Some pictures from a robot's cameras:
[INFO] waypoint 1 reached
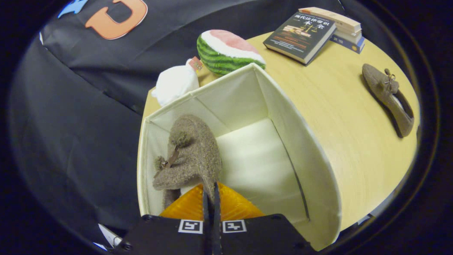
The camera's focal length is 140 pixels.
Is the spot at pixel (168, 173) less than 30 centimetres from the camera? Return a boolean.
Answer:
true
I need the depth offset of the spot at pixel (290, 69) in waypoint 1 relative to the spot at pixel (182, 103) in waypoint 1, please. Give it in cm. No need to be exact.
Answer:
15
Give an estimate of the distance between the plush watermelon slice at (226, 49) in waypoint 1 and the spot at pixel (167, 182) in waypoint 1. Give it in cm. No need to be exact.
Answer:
32
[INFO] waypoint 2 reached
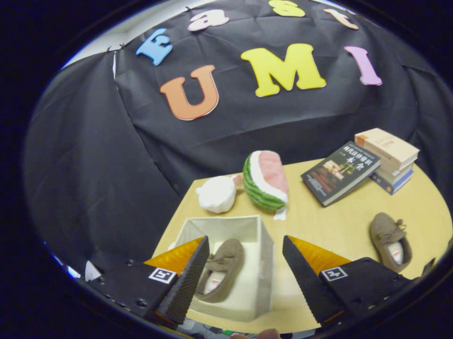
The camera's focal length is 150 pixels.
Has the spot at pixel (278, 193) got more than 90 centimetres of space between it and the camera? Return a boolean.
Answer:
false
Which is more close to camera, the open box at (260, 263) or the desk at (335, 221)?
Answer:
open box
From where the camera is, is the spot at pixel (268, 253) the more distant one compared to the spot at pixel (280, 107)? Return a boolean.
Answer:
false
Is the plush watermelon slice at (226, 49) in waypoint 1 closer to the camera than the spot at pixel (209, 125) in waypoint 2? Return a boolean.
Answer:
true
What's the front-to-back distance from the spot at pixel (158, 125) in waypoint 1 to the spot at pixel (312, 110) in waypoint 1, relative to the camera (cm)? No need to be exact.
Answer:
4
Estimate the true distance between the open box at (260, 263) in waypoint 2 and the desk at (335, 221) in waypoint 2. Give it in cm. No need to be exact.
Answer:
29
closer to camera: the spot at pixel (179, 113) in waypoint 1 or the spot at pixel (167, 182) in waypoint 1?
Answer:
spot at pixel (167, 182) in waypoint 1
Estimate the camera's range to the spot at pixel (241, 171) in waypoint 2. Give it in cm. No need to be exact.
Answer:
87
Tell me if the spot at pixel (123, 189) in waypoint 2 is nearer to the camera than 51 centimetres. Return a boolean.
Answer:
false
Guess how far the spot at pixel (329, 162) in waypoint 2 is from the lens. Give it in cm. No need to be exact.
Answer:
47
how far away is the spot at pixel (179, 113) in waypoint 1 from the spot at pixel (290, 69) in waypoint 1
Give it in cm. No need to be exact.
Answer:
33
